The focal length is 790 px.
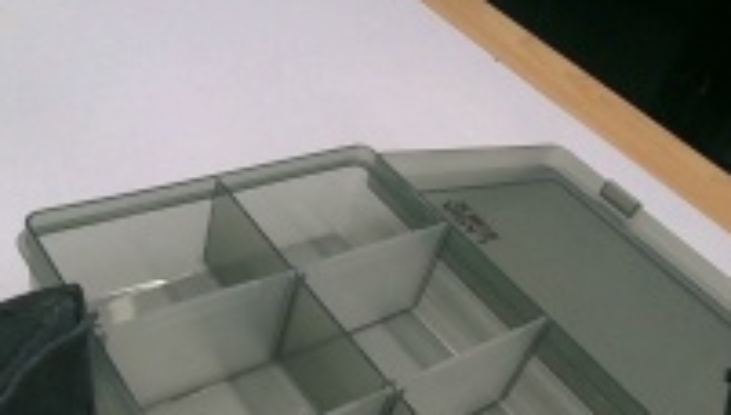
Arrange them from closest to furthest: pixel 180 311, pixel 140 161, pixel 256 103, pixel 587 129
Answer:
1. pixel 180 311
2. pixel 140 161
3. pixel 256 103
4. pixel 587 129

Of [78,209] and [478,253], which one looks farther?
[478,253]

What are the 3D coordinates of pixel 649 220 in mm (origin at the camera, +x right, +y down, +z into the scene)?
(133, 7, 375)

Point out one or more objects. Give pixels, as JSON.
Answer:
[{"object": "box", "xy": [372, 365]}]

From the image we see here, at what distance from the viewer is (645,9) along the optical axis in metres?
1.539

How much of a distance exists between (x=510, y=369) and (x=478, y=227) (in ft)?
0.304

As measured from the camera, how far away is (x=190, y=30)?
42.6 cm

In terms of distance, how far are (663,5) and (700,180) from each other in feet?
3.761

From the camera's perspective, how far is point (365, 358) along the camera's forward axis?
216 millimetres

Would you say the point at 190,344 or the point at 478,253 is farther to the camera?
the point at 478,253

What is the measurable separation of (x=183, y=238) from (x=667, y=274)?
0.218m

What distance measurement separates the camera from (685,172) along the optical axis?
1.574 ft

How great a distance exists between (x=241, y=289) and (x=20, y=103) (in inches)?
6.79

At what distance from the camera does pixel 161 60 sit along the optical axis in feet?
1.293

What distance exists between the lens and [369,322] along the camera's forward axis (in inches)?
11.11

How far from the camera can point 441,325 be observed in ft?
0.956

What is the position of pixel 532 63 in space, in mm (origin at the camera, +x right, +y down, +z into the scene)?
(114, -97, 556)

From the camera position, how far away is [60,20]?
1.309 feet
